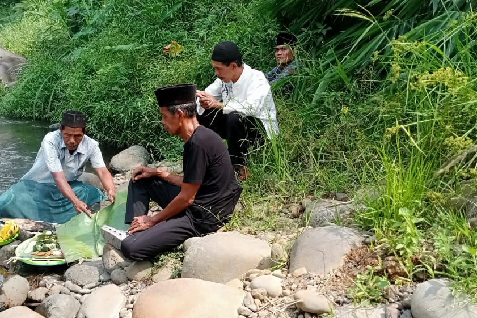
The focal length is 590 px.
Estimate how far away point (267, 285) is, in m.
3.354
